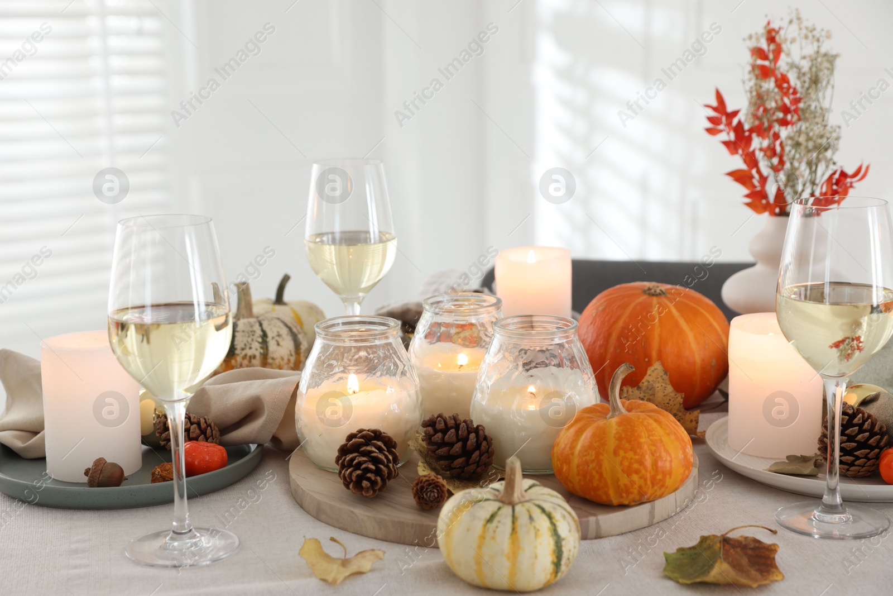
1. For this image, determine the depth of the surface at (731, 470). Answer in a sentence.
The distance from the camera to the surface at (731, 470) is 103.2 centimetres.
2. Which is the more faraway one, the white pillar candle at (87, 406) or the orange ornament at (657, 337)? Answer in a sentence.
Between the white pillar candle at (87, 406) and the orange ornament at (657, 337), the object deeper in the scene is the orange ornament.
3. Give me the range from the camera to the wine glass at (172, 348). Answer in a sentence.
The wine glass at (172, 348) appears at a camera distance of 86.3 centimetres.
4. Depth reading at the glass candle jar at (532, 386)? Answer in a sentence.
In this image, the depth of the glass candle jar at (532, 386) is roughly 98.4 centimetres.
5. Tell me the distance from the viewpoint to the round wooden tray at (424, 524). Answer in a sentence.
The distance between the lens and the round wooden tray at (424, 524) is 90.8 centimetres.
6. At what distance from the camera does the surface at (532, 503) appear? Answer in a sentence.
The camera sees the surface at (532, 503) at a depth of 85.1 centimetres.
7. Does the surface at (152, 491) sit beyond the 200 centimetres mark from the camera? (yes/no)
no
8. distance camera the surface at (142, 260)
Answer in a sentence.
The surface at (142, 260) lies at roughly 84.8 centimetres from the camera.
